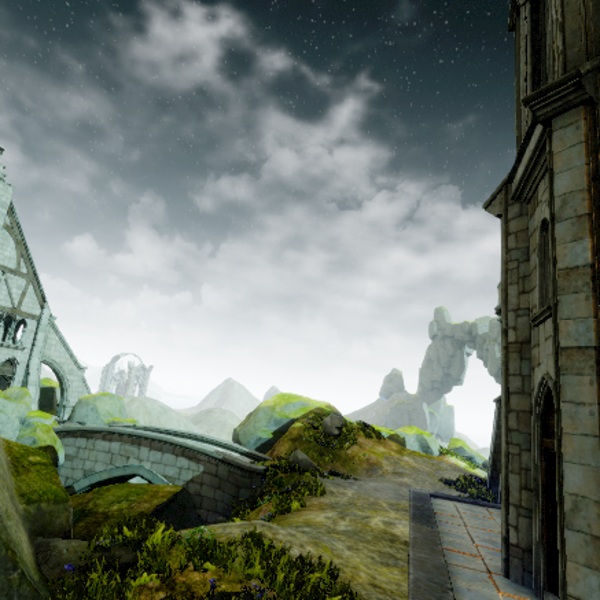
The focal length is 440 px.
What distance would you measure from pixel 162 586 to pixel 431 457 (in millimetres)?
23241

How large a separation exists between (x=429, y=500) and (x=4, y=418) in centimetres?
1910

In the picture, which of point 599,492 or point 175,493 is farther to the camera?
point 175,493

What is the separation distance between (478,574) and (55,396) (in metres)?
32.7

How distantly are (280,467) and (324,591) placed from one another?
13067 mm

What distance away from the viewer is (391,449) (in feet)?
83.9

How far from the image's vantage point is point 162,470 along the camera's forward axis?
19736 mm

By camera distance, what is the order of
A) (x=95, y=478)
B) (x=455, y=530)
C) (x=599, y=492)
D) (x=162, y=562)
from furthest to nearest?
(x=95, y=478) → (x=455, y=530) → (x=162, y=562) → (x=599, y=492)

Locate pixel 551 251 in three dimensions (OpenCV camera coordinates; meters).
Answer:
(4.03, -0.80, 7.57)

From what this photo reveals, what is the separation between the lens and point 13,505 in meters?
6.79

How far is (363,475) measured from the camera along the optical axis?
21.3 meters

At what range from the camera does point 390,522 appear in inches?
532

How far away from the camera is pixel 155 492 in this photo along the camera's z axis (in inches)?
415

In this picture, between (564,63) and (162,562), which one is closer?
(162,562)

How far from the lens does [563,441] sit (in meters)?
6.68

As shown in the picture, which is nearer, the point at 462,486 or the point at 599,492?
the point at 599,492

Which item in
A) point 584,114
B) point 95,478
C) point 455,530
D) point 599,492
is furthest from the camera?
point 95,478

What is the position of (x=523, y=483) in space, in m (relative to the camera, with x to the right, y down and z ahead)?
(4.52, 3.76, 9.69)

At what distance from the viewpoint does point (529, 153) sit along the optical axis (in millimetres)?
9724

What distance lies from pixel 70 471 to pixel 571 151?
23.1m

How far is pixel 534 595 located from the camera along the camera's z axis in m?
8.78

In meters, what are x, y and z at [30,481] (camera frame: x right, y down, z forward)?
(-5.22, 3.49, 8.13)

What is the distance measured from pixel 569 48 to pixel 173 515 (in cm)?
1236
